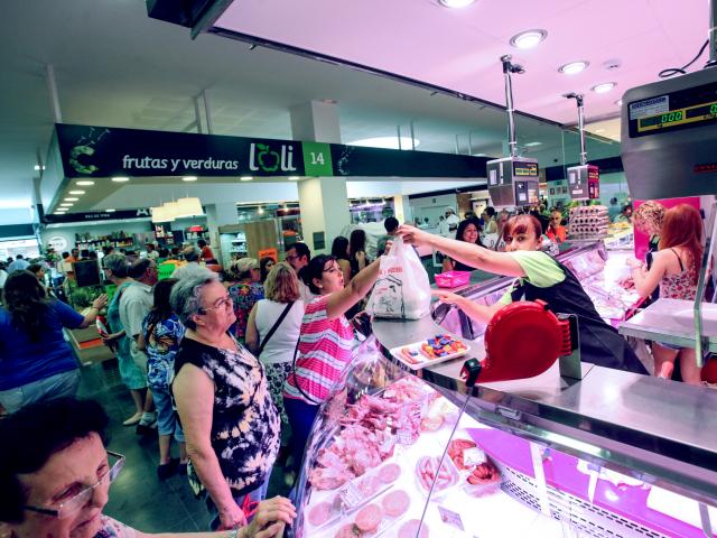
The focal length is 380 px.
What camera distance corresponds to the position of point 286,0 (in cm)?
205

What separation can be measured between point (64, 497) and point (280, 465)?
2.65 meters

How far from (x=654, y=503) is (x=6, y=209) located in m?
27.6

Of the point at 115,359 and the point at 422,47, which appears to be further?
the point at 115,359

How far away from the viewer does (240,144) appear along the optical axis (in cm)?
570

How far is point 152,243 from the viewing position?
18.0 meters

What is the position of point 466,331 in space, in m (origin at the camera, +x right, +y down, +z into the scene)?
(0.74, 0.43, 2.62)

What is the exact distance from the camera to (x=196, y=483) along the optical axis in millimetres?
2043

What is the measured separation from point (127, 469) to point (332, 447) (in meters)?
2.87

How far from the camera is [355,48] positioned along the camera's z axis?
9.14 feet

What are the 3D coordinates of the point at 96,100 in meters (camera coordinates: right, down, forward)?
(-3.88, -2.50, 5.67)

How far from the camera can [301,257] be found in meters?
4.62

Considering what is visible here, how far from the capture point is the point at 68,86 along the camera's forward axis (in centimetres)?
507

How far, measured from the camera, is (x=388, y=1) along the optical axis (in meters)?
2.25

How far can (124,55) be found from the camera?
4.31 meters

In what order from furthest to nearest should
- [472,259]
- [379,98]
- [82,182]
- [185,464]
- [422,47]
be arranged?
[379,98] → [82,182] → [185,464] → [422,47] → [472,259]

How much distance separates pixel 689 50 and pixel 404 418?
4.40m

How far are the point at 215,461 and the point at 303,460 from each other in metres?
0.40

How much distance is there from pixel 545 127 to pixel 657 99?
36.4 ft

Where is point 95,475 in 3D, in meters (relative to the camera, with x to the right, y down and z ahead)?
(-0.72, 0.56, 1.04)

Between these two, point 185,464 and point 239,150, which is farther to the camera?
point 239,150

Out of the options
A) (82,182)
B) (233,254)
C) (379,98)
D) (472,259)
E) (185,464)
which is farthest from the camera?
(233,254)
